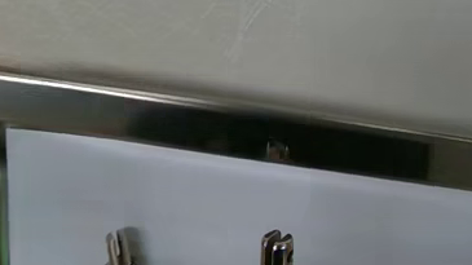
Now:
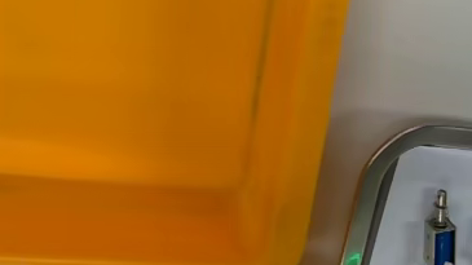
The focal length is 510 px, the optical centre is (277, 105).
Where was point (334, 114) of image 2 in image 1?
out of view
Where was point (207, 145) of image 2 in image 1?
out of view
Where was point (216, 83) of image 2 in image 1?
out of view
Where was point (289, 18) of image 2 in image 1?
out of view
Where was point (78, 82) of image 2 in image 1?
out of view
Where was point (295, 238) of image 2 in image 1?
out of view
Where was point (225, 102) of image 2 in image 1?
out of view
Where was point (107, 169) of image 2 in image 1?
out of view
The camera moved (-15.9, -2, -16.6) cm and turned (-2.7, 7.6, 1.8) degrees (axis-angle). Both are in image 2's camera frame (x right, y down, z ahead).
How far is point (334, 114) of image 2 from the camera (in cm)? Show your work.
Same point in image 1: out of view, so can't triangulate
Depth ≈ 28.2 cm
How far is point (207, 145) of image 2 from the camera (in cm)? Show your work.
Same point in image 1: out of view, so can't triangulate
Depth ≈ 27.6 cm
